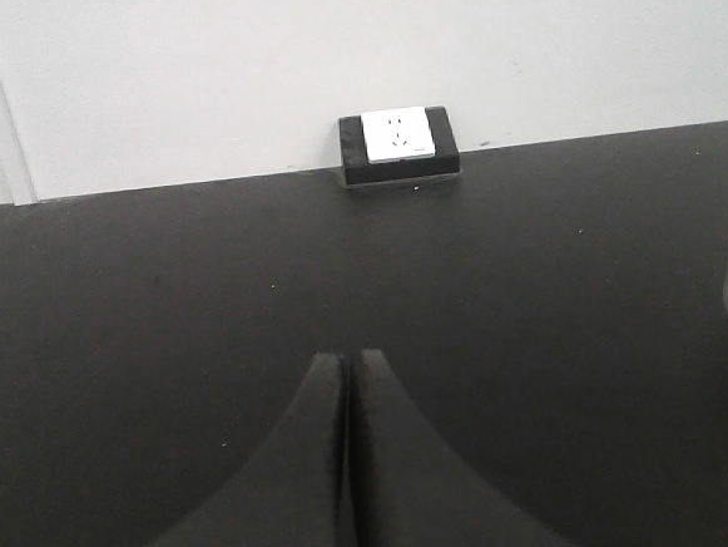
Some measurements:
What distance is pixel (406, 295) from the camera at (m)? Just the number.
0.512
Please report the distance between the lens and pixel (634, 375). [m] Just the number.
0.397
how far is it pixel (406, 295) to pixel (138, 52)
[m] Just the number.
0.505
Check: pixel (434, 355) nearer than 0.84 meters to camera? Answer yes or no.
Yes.
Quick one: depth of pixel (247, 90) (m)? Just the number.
0.799
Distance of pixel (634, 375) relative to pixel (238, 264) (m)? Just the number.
0.358
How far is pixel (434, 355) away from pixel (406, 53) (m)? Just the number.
0.502
